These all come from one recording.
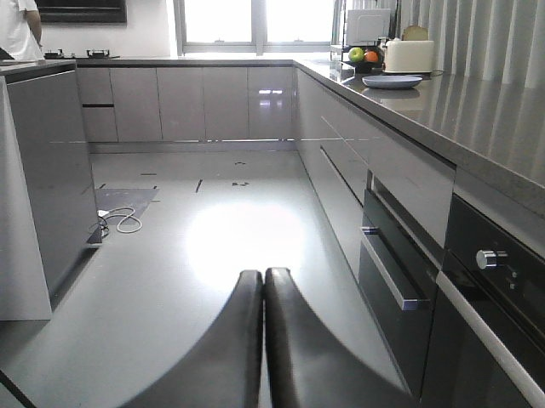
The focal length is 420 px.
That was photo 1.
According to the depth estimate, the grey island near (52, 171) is 166 centimeters from the camera.
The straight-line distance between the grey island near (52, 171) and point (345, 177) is 119 centimeters.
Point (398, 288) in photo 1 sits 110 centimeters from the camera.
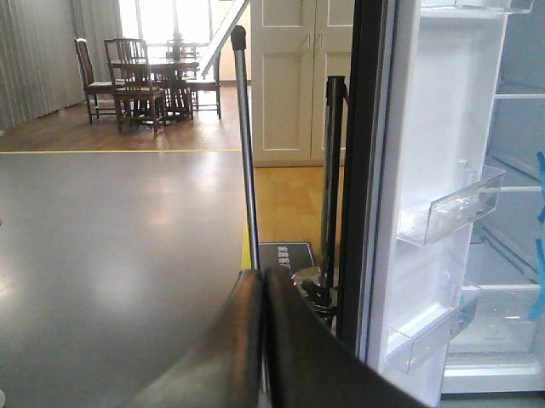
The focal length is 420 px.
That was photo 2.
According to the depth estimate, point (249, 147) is 100 centimeters from the camera.
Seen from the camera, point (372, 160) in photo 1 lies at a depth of 139 centimeters.
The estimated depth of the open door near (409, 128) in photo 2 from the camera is 73 centimeters.
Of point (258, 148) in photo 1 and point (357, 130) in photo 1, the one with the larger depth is point (258, 148) in photo 1.
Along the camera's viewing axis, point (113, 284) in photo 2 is 188 centimeters out.
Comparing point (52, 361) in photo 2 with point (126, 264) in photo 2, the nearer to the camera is point (52, 361) in photo 2.
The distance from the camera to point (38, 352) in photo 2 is 148 centimeters.
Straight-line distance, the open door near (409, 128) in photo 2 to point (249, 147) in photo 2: 39 centimeters.
